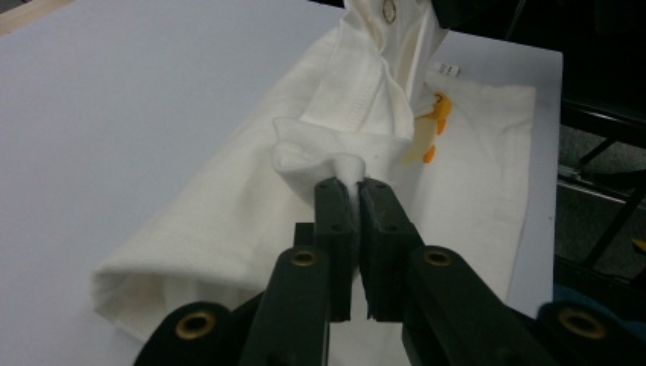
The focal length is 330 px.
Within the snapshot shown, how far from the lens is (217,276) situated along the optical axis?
0.160 m

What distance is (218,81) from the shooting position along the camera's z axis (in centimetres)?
28.5

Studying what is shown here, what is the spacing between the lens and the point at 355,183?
11.4cm

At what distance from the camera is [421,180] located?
220mm

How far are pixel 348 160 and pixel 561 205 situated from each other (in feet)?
4.029

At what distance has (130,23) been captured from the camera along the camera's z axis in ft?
1.136

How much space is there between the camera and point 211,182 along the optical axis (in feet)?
0.662

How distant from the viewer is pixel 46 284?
17.2 centimetres

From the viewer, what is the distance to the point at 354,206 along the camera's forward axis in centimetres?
10.5

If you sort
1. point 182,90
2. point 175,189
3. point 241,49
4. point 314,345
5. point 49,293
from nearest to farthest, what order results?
point 314,345 < point 49,293 < point 175,189 < point 182,90 < point 241,49

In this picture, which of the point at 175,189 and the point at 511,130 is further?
the point at 511,130

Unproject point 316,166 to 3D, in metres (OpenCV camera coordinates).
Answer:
(-0.003, -0.006, 0.128)

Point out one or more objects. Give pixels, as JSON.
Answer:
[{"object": "cloth bag", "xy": [252, 199]}]

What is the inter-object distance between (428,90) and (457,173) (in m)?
0.079

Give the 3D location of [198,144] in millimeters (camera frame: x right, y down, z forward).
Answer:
(-89, -28, 238)

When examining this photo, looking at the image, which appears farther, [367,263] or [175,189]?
[175,189]

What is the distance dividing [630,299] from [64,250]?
0.465m

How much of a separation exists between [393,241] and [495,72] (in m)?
0.287
